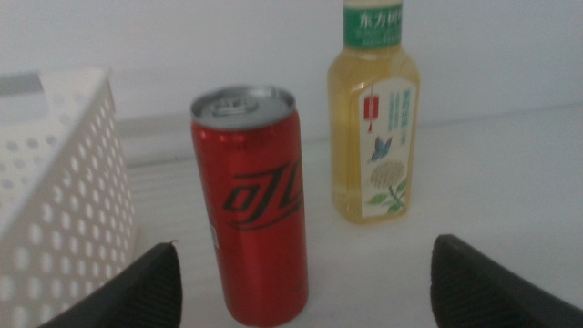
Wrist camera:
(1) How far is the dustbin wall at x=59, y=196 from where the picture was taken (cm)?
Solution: ~19.5 centimeters
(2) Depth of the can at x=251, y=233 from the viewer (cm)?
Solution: ~22.2 centimeters
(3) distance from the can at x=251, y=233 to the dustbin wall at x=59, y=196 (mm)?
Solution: ~95 millimeters
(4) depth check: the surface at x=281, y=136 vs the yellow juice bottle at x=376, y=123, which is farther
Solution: the yellow juice bottle at x=376, y=123
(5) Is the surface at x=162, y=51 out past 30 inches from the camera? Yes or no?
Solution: no
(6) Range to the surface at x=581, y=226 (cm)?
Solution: ~33.9 centimeters
